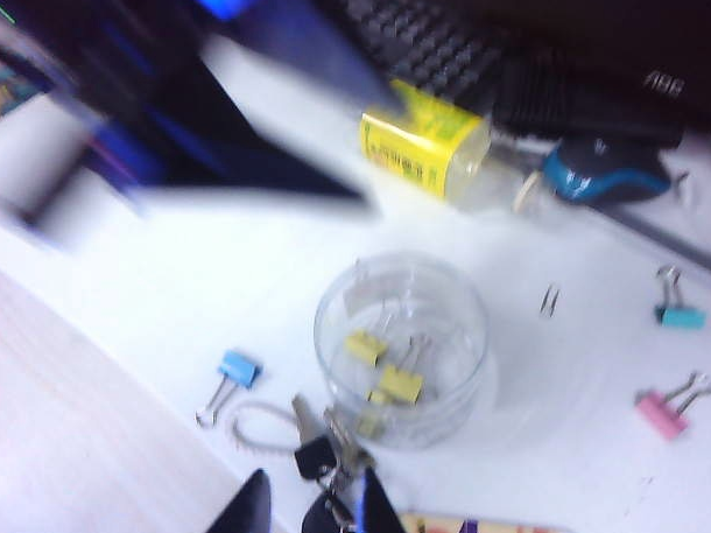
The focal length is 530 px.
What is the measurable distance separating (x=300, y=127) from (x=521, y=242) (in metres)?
0.226

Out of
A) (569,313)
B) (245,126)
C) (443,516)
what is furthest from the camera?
(569,313)

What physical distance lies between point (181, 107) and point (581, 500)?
0.287m

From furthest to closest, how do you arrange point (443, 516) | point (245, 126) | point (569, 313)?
point (569, 313)
point (443, 516)
point (245, 126)

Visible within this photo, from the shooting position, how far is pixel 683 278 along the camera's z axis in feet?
1.199

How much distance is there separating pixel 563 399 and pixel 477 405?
0.053 m

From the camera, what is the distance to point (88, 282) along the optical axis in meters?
0.411

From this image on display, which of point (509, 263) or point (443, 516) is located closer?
point (443, 516)

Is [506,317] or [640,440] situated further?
[506,317]

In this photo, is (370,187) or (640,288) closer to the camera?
(640,288)

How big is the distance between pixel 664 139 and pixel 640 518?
0.279 m

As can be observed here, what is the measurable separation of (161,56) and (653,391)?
325 millimetres

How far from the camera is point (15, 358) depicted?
0.444 metres

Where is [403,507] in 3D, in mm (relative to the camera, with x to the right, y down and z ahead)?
(27, 137, 300)

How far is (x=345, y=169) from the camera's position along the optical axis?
45.3cm

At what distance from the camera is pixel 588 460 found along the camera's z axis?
30.6 centimetres

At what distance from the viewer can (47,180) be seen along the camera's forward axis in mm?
152

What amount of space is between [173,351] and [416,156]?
22.3 centimetres

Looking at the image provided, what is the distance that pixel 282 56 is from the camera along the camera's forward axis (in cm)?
20.5

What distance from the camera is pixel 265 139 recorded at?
0.543ft

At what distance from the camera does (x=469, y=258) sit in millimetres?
392

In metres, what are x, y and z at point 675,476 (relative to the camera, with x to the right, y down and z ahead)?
(0.181, 0.119, 0.296)

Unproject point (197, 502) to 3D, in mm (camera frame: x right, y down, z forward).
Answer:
(-109, 163, 371)
